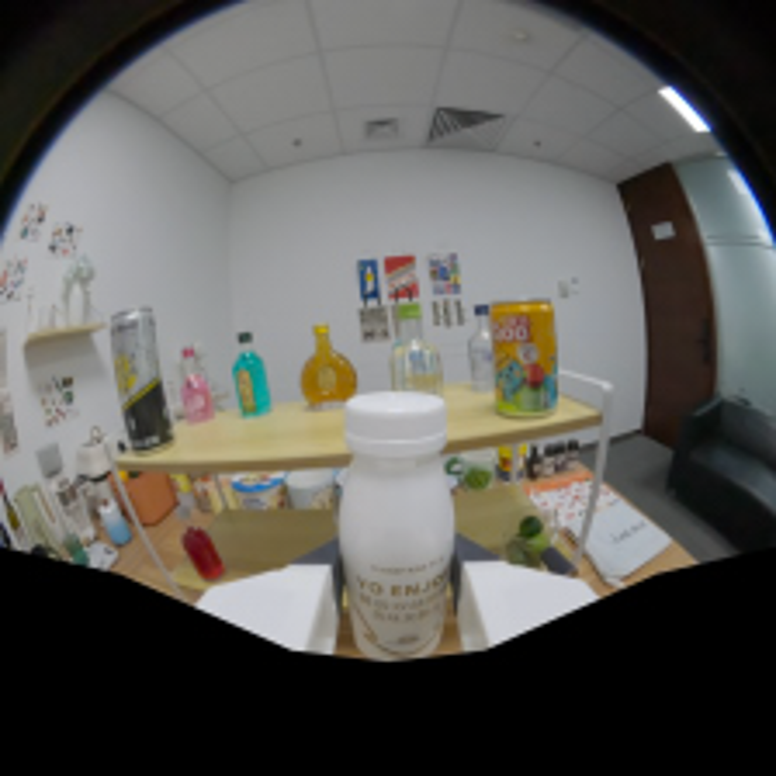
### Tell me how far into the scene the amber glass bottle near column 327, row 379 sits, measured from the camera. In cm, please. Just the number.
32.6

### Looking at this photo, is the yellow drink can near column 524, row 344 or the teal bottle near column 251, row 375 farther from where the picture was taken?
teal bottle

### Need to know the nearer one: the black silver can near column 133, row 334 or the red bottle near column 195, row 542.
black silver can

